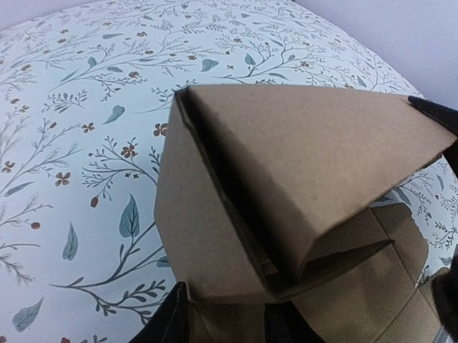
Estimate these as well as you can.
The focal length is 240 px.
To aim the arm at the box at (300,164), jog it 1 cm to the right and 7 cm up.
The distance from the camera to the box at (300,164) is 4 cm.
